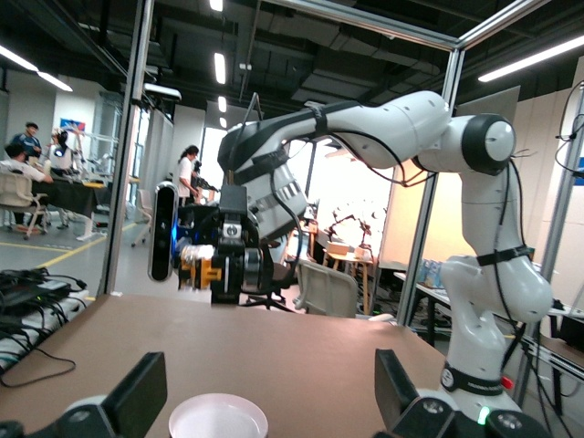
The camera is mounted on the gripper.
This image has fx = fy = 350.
At which pixel can you see the pink plate, and how far away, in millimeters?
(x=219, y=418), 721mm
Estimate the distance between the camera and the point at (x=233, y=142). Reply in plain English.
The depth of the point at (x=233, y=142) is 541mm.
